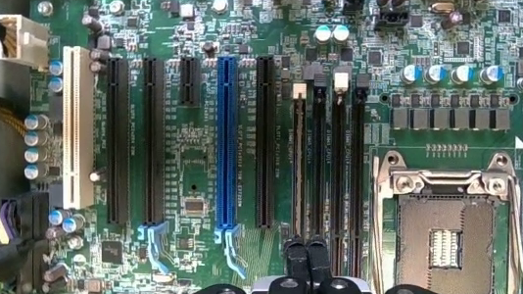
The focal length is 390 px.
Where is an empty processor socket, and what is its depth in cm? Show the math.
Position in the image: (442, 243)
Edge pixels: (398, 246), (490, 249)
Size in the image = sqrt((490 - 398)^2 + (249 - 246)^2) = 92 px
Real size ≈ 4.7 cm
Distance = focal length * real size / size in the image = 390 * 4.7 / 92 = 19.9 cm
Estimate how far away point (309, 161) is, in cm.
20.5
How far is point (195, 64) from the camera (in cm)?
20.2
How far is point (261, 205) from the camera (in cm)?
20.1
